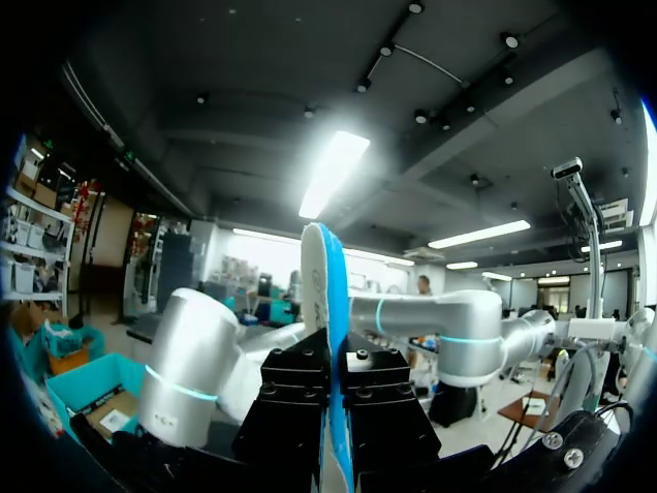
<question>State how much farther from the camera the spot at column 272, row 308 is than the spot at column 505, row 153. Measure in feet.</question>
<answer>3.9ft</answer>
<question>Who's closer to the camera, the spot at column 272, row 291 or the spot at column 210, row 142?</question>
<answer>the spot at column 210, row 142</answer>
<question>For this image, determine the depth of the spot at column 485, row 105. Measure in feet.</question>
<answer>3.6ft</answer>
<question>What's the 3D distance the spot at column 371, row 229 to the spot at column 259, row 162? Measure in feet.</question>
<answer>9.5ft</answer>
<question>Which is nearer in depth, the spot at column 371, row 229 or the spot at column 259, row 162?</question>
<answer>the spot at column 259, row 162</answer>
